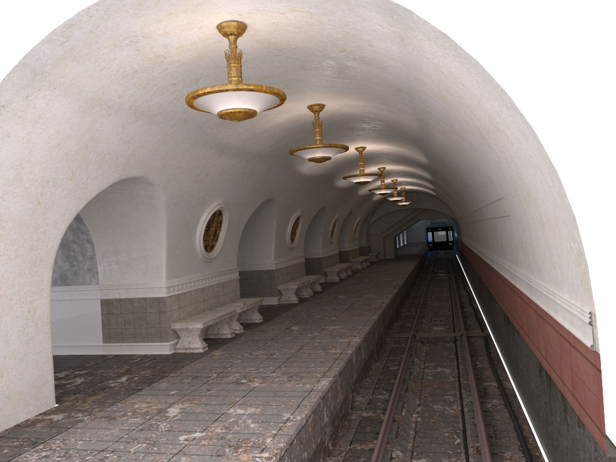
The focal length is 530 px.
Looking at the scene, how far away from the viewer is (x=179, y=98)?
6770mm

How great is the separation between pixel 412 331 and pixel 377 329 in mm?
2724

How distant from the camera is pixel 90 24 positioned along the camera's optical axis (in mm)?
4658

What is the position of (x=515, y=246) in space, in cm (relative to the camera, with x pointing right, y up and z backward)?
(274, -21, -704)

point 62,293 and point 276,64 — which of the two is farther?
point 62,293

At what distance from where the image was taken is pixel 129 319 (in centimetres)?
926

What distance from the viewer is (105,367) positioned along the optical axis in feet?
27.3

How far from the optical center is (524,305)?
22.6ft

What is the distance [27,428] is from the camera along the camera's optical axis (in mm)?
5677

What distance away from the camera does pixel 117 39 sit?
16.5 feet

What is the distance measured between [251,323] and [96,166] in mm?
5997

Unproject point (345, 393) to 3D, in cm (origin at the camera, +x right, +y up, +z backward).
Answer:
(54, -232, -764)

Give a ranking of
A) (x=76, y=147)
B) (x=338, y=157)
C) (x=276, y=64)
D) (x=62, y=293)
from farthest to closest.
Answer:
(x=338, y=157) → (x=62, y=293) → (x=276, y=64) → (x=76, y=147)

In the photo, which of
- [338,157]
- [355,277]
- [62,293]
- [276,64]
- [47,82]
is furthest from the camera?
[355,277]

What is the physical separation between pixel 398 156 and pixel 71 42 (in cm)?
1112

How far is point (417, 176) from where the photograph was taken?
20304 mm

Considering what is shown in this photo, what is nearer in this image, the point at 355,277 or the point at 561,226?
the point at 561,226

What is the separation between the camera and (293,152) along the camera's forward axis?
875cm

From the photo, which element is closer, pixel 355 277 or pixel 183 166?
pixel 183 166

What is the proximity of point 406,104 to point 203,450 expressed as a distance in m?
5.13

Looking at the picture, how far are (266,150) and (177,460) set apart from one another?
7038mm

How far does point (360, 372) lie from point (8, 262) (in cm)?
625

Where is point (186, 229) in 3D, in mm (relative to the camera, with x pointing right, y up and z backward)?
(-2193, 27, -9652)
